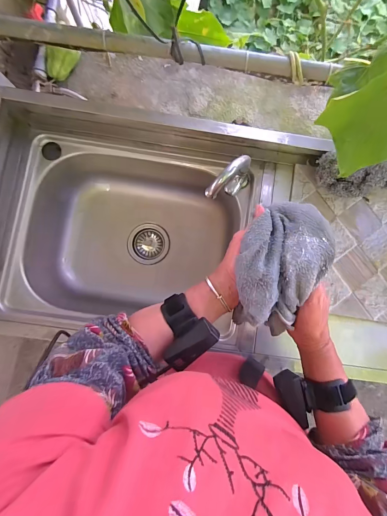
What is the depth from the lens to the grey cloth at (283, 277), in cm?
36.5
